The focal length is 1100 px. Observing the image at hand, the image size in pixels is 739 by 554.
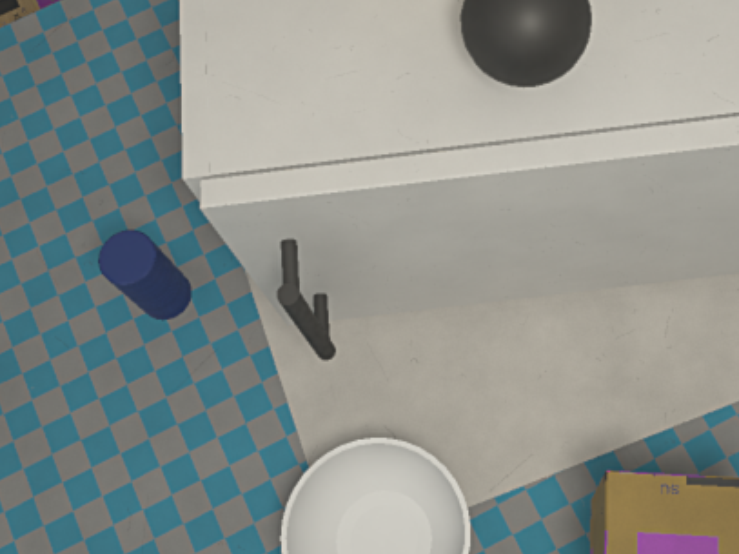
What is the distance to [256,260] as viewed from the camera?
0.562 meters

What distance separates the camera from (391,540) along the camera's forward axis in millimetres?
627

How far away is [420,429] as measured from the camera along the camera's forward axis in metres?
0.648

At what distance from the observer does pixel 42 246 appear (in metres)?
0.717

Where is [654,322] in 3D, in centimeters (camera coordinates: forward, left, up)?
(64.9, -17.0, -2.7)

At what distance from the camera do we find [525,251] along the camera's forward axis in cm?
58.1

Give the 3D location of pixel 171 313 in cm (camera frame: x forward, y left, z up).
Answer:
(68.1, 12.0, -2.2)

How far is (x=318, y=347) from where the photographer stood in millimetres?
595

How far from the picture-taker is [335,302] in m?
0.639

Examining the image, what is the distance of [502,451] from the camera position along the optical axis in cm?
63.7

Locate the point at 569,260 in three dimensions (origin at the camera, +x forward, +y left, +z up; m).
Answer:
(0.601, -0.110, 0.009)

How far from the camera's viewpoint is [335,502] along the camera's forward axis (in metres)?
0.631

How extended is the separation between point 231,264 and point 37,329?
0.412ft
